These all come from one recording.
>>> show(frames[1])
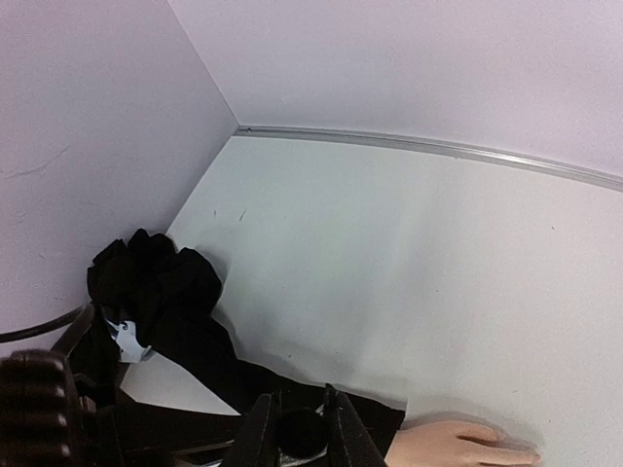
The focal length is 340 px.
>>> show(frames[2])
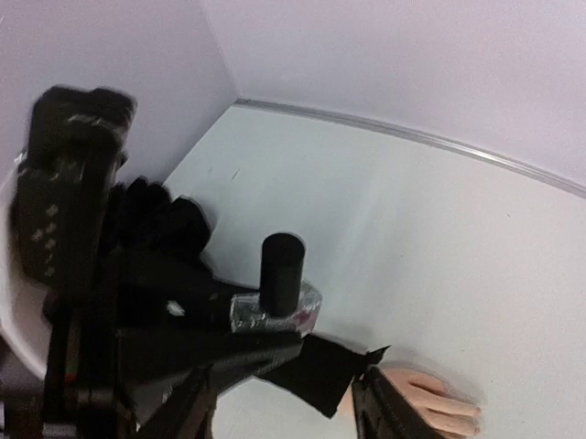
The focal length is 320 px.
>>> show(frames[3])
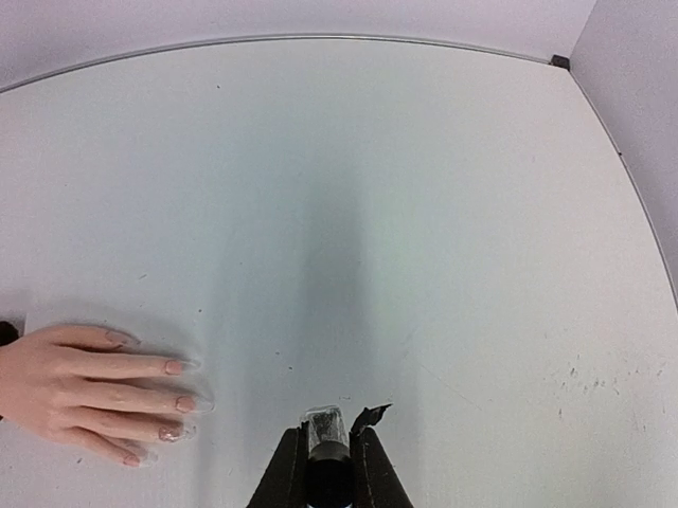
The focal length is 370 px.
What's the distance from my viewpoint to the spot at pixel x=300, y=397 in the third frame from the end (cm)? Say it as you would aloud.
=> thirty-five centimetres
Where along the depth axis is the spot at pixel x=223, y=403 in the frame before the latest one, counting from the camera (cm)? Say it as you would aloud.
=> thirty-seven centimetres
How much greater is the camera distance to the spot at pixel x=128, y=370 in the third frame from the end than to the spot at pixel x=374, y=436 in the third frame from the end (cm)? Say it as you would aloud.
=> seventeen centimetres
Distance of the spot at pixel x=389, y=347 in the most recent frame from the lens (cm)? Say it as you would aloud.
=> twenty-three centimetres
